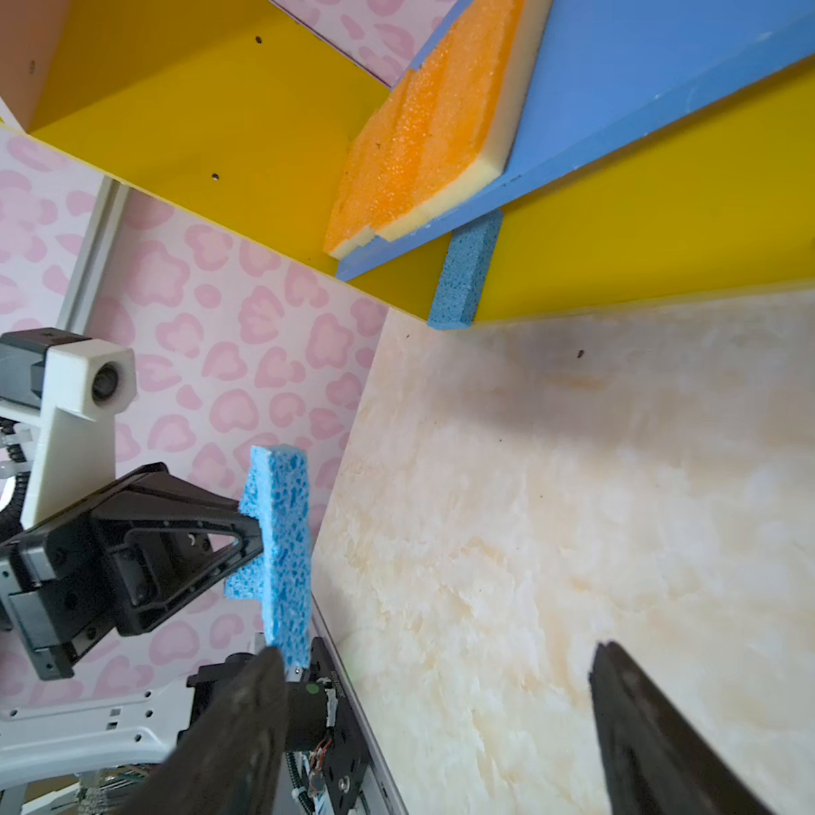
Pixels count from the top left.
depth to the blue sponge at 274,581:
21.7 cm
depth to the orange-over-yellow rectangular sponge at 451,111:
25.1 cm
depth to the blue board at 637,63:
16.1 cm
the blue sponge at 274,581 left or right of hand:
Left
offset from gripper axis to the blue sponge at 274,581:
Left by 7.5 cm; down by 7.8 cm
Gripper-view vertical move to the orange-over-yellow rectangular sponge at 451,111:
Up
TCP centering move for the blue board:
Right by 7.3 cm; up by 11.7 cm
